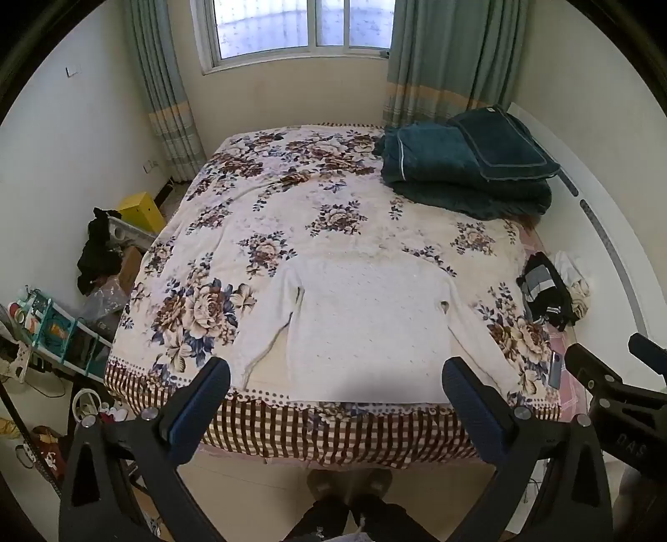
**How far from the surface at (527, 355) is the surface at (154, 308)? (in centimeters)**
I get 135 cm.

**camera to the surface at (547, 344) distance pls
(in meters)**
Roughly 0.69 m from the viewpoint.

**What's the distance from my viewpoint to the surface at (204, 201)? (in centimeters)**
I'd say 107 cm.

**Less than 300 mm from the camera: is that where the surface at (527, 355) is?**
No.

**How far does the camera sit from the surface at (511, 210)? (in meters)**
Estimated at 0.92 m.

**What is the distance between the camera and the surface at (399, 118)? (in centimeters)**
143 cm.

